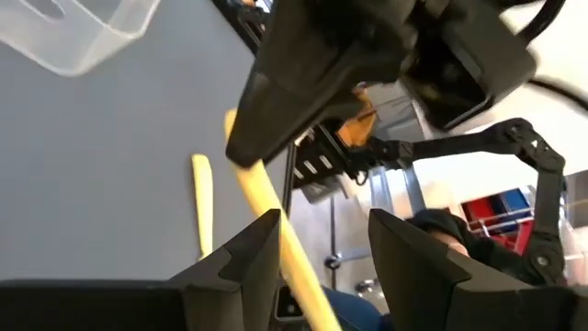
How far left or right of the fingertips is the pale yellow plastic utensil at pixel <299, 274>? Use centimeters. -> It's 0.9 cm to the left.
Distance of the pale yellow plastic utensil at pixel <299, 274> from the lens? Use centimeters. -> It's 11.8 cm away.
